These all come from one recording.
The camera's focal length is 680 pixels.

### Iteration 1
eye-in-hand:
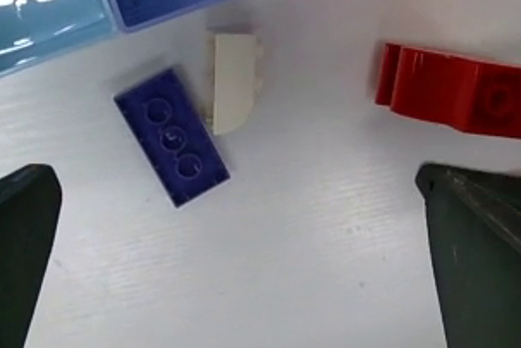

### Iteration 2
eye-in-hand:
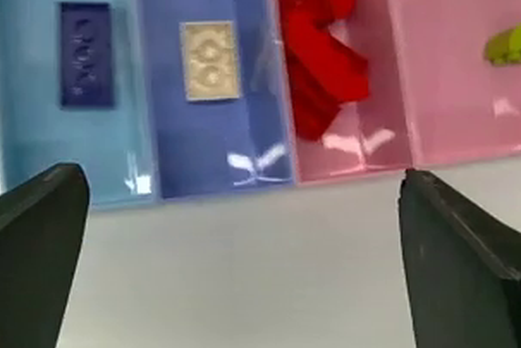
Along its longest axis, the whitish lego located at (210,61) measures 2 inches.
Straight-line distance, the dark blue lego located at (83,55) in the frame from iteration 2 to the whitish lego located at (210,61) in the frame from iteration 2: 3 inches.
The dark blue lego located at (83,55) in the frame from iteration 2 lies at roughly 16 inches from the camera.
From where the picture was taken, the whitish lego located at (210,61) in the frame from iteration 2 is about 16 inches away.
